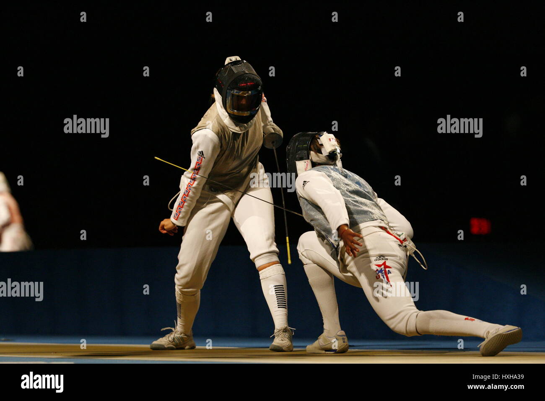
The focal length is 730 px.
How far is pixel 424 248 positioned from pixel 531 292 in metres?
0.74

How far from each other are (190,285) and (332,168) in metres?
1.12

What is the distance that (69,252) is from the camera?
17.5 ft

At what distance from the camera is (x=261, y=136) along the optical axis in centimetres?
420

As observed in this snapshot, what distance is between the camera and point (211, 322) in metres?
5.23

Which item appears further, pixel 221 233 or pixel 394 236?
pixel 221 233

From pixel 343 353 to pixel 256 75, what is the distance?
1.54m

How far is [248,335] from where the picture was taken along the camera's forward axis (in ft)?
17.0

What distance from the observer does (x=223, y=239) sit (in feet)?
20.5

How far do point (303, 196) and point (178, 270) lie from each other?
982 mm

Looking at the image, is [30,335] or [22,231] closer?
[30,335]

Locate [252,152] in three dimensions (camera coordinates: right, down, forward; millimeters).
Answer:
(-116, -271, 4172)

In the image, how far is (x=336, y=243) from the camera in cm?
344

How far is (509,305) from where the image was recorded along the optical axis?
479cm

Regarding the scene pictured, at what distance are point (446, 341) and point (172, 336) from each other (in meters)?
1.86

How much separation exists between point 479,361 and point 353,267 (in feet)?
2.53

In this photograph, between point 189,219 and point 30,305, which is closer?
point 189,219

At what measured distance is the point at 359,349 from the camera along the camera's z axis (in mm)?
4066

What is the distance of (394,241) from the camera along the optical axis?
11.1ft

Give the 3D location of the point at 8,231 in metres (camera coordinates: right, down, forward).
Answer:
(-2.38, 0.28, 6.58)

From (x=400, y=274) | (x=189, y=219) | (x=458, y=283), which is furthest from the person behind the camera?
(x=458, y=283)

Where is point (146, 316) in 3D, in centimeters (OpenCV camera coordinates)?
(-91, 84, 527)
